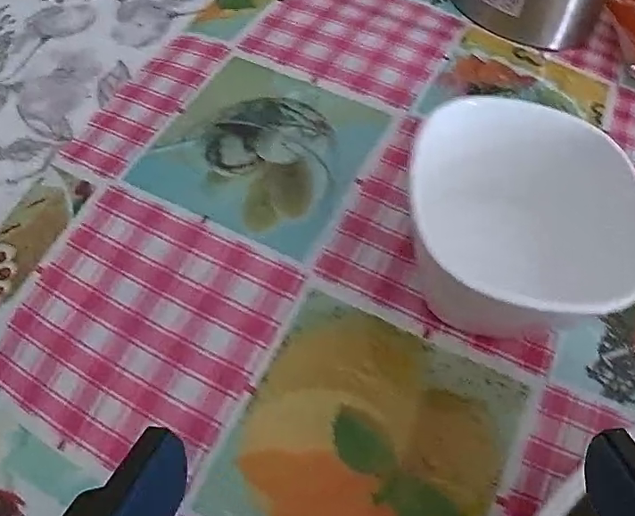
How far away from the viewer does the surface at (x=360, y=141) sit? ~12.0in
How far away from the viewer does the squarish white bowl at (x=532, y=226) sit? ~10.8in
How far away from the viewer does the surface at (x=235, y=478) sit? ~8.3in
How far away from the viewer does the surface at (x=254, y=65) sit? ~13.1in
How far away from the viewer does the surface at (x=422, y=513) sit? ~8.0in
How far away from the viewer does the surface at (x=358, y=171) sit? ~11.5in
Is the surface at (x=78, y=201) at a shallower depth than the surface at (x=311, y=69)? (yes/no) Yes
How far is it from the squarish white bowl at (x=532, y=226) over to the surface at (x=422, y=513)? ~6.3in
